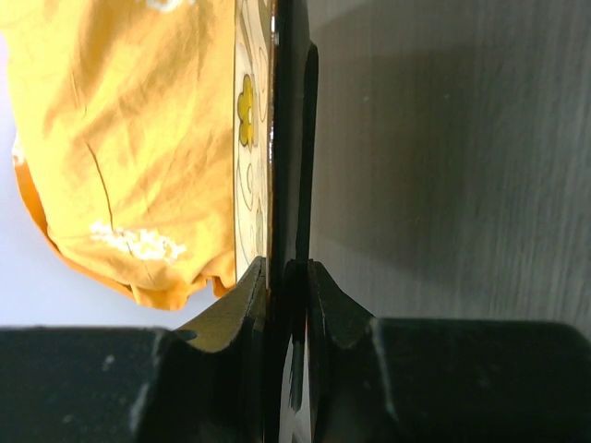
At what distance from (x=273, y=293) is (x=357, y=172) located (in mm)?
174

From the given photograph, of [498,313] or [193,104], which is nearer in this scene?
[498,313]

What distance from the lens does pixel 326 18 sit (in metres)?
0.28

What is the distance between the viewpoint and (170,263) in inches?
19.57

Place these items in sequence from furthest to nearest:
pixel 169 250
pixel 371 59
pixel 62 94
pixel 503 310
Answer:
pixel 169 250 > pixel 62 94 > pixel 371 59 > pixel 503 310

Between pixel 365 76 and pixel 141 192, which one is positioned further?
pixel 141 192

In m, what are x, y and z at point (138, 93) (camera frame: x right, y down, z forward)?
(-0.173, -0.142, 0.393)

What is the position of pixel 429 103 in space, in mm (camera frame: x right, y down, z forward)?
(72, -65, 196)

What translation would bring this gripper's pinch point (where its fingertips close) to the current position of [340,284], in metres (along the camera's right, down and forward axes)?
(0.041, 0.035, 0.166)

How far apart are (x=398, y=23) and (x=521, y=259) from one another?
0.15m

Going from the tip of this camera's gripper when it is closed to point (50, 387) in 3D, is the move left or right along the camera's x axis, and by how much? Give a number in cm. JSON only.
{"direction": "left", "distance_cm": 1.8}

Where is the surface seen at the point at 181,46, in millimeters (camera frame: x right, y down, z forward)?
(-122, -188, 383)

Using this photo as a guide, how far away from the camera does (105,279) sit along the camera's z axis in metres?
0.58

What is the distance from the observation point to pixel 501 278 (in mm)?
169

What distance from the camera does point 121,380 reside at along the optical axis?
0.03 meters

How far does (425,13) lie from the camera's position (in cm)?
19.0

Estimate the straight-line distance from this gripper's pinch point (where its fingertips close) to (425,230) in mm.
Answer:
101

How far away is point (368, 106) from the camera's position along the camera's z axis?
245 mm

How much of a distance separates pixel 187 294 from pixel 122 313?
19.1cm

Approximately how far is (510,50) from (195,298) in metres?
0.64

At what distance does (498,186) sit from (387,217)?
3.37 inches

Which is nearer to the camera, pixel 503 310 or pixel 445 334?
pixel 445 334

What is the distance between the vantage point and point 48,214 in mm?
488

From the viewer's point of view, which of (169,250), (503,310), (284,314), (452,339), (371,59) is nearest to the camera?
(452,339)

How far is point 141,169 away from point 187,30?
0.526 ft

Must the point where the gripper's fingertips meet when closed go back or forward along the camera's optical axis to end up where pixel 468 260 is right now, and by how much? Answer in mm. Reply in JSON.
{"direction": "forward", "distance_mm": 36}

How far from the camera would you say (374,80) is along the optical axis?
235 mm
